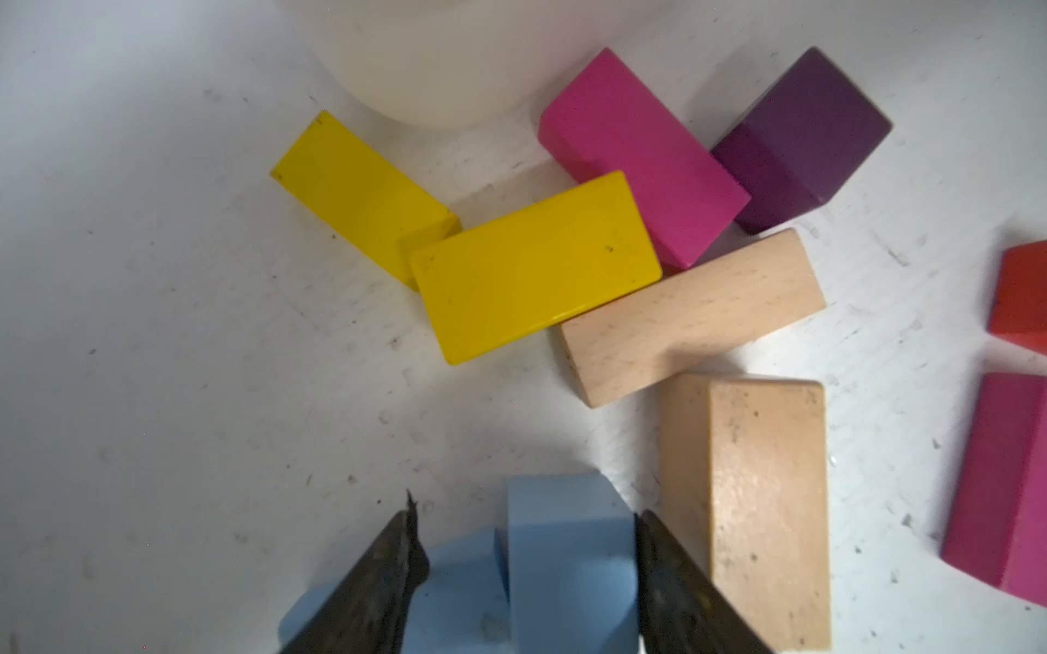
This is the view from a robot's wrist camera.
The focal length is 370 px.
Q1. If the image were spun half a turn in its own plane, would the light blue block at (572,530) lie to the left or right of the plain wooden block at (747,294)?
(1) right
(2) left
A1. 1

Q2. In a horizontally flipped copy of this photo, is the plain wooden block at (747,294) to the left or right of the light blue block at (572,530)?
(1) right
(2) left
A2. 2

